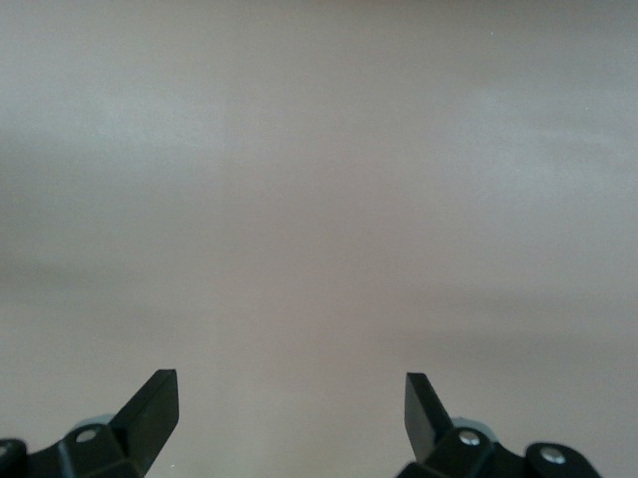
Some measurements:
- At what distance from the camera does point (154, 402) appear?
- Looks like 128 mm.
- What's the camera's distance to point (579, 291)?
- Maybe 571 mm.
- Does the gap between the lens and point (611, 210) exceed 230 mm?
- yes
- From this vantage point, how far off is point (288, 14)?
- About 538 mm.
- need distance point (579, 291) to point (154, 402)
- My estimate is 628 mm.
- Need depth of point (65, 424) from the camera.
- I'd say 618 mm.
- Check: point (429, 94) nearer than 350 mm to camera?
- no
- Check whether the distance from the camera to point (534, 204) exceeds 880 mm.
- no
